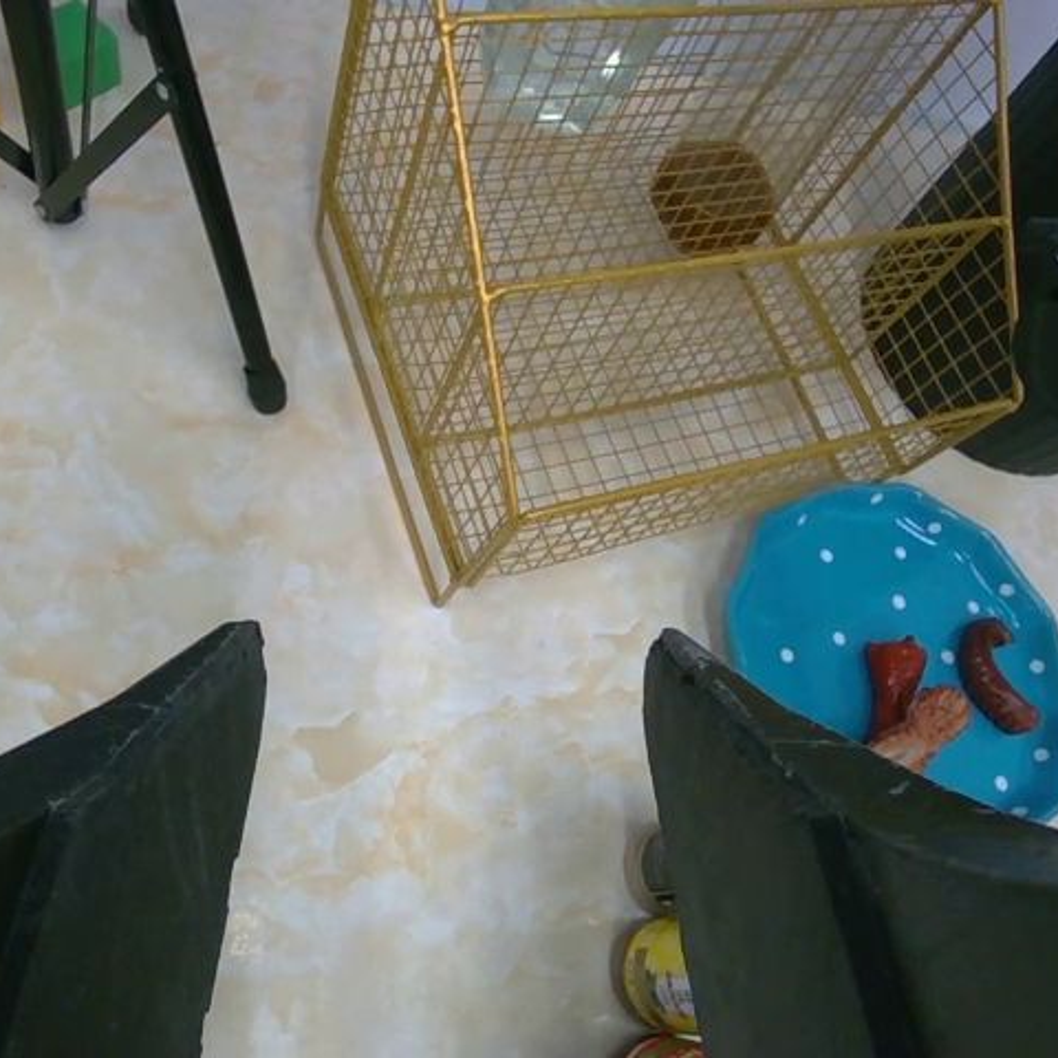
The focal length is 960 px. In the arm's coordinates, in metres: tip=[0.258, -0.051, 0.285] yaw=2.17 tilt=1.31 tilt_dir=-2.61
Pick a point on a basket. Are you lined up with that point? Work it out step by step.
Basket: at (653, 320)
Spot straight below the gripper: (291, 849)
Gap right in the image ≈ 0.180 m
Gap up in the image ≈ 0.285 m
Image right, in the arm's axes = (cos(yaw), sin(yaw)) = (cos(2.17), sin(2.17)) = (-0.564, 0.826)
Image up, in the arm's axes = (-sin(yaw), cos(yaw)) = (-0.826, -0.564)
Move = gap right × image right + gap up × image up = 0.180 × (-0.564, 0.826) + 0.285 × (-0.826, -0.564) = (-0.337, -0.012) m
Target = tip + move = (0.258, -0.051) + (-0.337, -0.012) = (-0.079, -0.063) m
Length of the move = √((-0.337)² + (-0.012)²) = 0.337 m
Lined up (within 0.02 m)? 0.337 ≥ 0.02, so no
